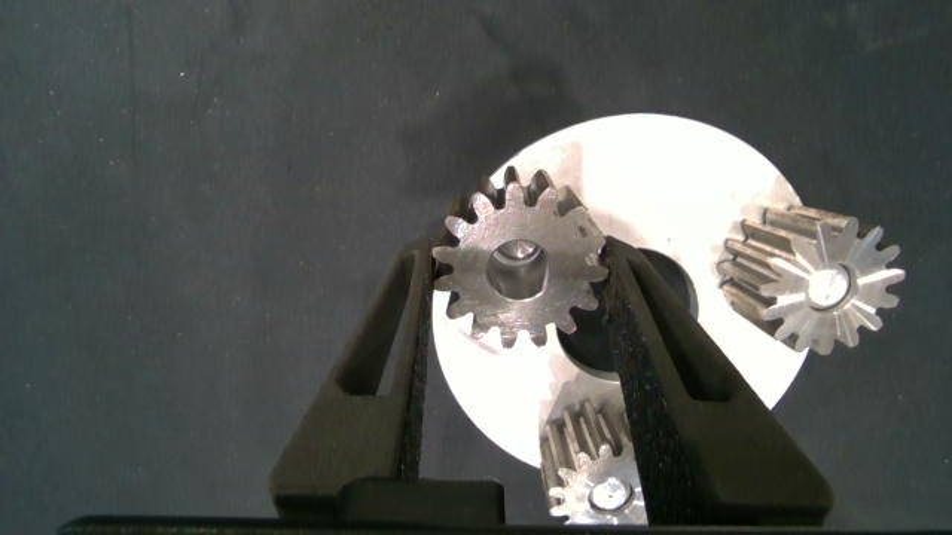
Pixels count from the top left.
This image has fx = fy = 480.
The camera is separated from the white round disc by 16 cm.
